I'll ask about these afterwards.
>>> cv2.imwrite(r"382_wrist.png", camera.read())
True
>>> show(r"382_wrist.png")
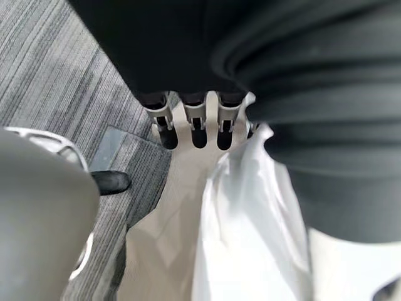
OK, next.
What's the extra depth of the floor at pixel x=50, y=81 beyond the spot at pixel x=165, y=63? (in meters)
around 0.414 m
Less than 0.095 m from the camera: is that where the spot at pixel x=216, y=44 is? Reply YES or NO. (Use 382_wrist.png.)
YES
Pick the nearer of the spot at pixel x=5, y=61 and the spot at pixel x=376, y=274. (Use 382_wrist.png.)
the spot at pixel x=376, y=274
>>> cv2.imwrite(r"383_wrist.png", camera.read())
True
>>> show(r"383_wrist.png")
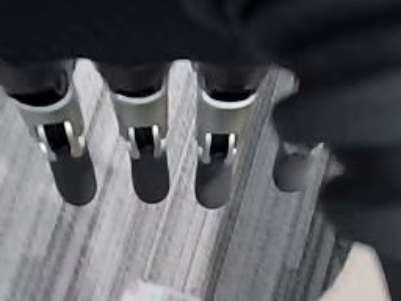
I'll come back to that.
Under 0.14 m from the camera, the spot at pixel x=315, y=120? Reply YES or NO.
YES
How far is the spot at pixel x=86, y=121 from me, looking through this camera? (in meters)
around 0.567 m
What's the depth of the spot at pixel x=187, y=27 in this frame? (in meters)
around 0.082 m
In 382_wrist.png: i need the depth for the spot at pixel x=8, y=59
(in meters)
around 0.464 m
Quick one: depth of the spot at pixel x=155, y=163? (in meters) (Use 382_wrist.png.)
around 0.565 m
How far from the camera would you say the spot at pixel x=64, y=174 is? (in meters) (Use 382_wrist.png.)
around 0.154 m
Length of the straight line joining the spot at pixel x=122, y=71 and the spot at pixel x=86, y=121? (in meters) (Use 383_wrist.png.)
around 0.446 m
